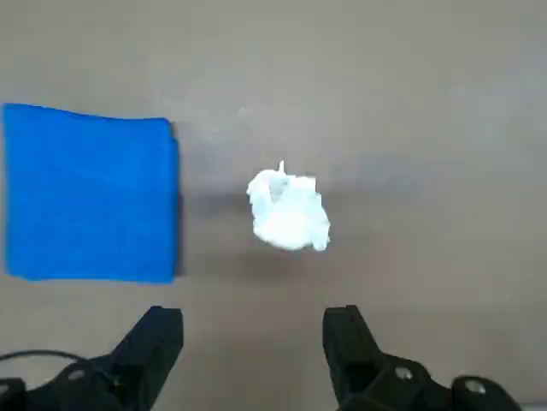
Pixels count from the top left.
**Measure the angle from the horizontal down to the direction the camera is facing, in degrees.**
81

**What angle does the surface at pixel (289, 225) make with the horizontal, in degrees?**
8

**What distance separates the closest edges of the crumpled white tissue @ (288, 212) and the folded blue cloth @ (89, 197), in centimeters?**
7.8

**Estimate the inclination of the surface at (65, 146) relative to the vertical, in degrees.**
87

